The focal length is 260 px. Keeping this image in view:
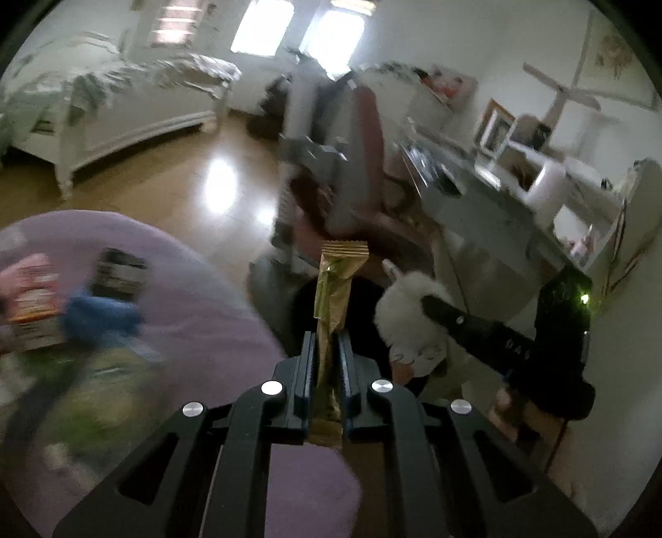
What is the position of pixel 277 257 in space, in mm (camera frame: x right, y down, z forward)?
(-168, -68, 880)

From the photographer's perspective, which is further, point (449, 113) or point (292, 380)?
point (449, 113)

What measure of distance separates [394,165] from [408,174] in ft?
0.284

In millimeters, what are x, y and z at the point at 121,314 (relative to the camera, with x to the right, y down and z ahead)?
(-171, 32, 162)

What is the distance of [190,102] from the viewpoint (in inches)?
60.01

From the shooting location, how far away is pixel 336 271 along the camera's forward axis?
0.397ft

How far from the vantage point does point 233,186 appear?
1.477 metres

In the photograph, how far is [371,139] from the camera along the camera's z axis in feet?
1.450

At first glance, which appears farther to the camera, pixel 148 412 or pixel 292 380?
pixel 148 412

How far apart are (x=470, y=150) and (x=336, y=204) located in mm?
918

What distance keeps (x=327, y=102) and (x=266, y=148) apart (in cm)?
85.3

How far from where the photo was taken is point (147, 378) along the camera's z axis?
0.144 m

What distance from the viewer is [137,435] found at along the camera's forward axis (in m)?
0.109

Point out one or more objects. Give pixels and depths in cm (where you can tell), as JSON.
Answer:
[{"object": "gold wrapper", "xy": [336, 298], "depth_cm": 11.8}, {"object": "dark packet", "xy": [122, 275], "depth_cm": 18.6}, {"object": "purple round table", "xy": [199, 298], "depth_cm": 20.9}, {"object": "white bed", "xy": [124, 108]}]

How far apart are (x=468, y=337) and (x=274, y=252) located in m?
0.809

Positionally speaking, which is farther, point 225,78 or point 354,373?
point 225,78

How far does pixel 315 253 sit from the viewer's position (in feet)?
2.092

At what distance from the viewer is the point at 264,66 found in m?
2.381
